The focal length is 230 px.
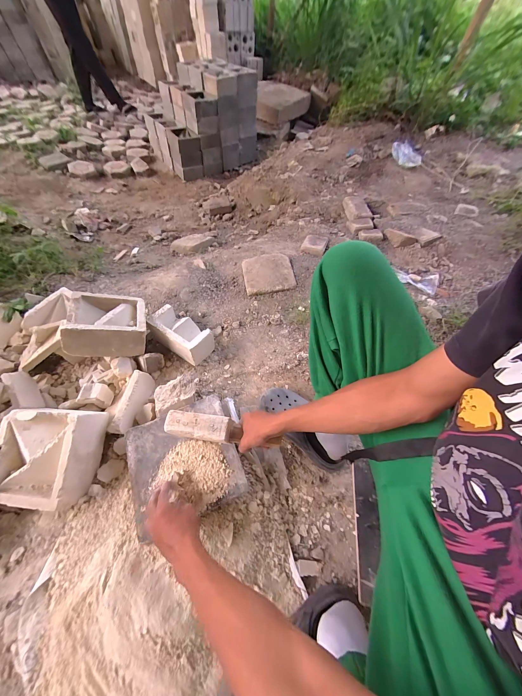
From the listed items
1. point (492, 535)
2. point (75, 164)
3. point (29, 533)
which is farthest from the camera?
point (75, 164)

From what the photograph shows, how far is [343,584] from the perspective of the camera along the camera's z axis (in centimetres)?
49.0

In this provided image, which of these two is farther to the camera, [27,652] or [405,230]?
[405,230]

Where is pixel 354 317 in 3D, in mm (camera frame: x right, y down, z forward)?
(154, -50, 385)

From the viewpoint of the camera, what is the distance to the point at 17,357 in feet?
2.452

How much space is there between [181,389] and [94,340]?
0.274 meters

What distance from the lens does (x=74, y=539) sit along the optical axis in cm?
49.5

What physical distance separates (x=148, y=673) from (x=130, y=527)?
20.9 cm

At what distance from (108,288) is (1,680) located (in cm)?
97.4

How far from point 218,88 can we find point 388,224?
1456 mm

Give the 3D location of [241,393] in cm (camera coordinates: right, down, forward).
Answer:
(-6.1, 14.1, 72.4)

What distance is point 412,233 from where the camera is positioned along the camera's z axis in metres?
1.136

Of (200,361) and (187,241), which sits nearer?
(200,361)

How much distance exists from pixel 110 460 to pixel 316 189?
1639mm

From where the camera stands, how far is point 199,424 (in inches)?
19.35

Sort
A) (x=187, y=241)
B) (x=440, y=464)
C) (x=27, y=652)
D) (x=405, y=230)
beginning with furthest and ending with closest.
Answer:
(x=187, y=241)
(x=405, y=230)
(x=27, y=652)
(x=440, y=464)

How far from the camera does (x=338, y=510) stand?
564 mm

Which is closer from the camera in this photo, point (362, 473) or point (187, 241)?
point (362, 473)

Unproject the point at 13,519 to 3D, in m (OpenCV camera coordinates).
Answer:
(-0.568, 0.394, 0.538)

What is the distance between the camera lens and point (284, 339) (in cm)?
83.5

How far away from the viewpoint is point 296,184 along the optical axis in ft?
4.624

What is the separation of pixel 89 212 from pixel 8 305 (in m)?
1.107

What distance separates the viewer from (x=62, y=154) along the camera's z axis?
1763 mm
